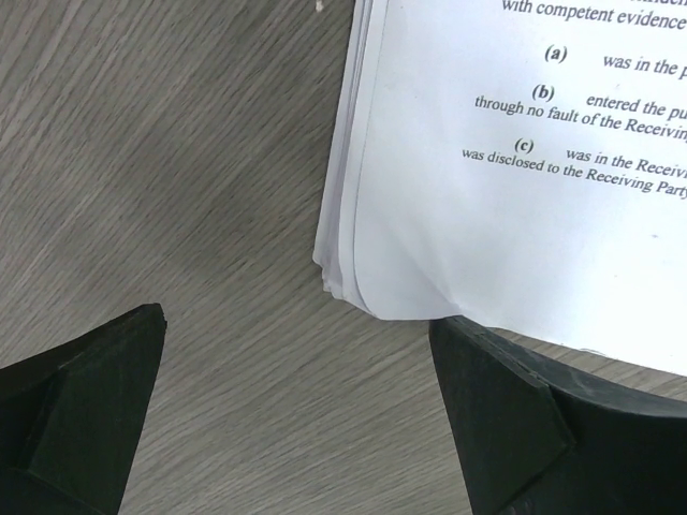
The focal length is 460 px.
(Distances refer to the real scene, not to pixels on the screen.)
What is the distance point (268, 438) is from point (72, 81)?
0.504 feet

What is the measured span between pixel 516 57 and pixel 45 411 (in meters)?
0.128

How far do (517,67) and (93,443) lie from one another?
5.23 inches

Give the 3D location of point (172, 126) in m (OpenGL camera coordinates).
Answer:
(-0.053, 0.041, -0.140)

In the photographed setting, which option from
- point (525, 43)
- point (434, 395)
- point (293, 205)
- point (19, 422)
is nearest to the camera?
point (19, 422)

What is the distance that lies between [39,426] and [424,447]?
14.2 centimetres

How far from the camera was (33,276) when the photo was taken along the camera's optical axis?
0.177 metres

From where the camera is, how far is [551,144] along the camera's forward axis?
0.125m

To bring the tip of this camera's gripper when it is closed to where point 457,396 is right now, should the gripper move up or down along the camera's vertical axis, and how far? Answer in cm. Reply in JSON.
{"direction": "down", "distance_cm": 1.9}

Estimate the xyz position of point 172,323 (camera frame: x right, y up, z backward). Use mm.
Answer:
(-67, -26, -176)

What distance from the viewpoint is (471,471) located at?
0.118m

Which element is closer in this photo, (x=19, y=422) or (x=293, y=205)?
(x=19, y=422)

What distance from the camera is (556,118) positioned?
0.122 meters

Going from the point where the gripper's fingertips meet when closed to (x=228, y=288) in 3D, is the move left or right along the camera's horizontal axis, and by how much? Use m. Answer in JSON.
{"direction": "left", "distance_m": 0.026}

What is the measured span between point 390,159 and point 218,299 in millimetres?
80

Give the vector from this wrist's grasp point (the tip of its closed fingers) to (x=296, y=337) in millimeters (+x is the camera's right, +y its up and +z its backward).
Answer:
(-1, -10, -19)

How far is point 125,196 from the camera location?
0.154 meters

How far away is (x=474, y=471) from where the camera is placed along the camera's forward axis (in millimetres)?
116

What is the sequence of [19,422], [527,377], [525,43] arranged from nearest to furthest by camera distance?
[19,422] < [527,377] < [525,43]

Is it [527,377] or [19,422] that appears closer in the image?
[19,422]

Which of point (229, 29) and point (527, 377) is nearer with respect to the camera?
point (527, 377)

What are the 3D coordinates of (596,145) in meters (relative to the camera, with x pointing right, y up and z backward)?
(0.064, 0.029, -0.124)

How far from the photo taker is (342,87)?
12.7 cm

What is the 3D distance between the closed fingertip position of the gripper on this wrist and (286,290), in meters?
0.014

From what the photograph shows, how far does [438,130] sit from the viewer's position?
12.8 cm

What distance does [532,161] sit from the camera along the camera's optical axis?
0.128 meters

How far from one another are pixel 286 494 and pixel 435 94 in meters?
0.181
